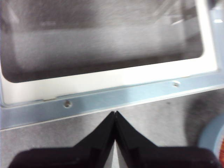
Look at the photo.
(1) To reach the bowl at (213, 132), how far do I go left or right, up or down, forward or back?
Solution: 4.7 inches right, 2.1 inches down and 2.2 inches forward in the gripper frame.
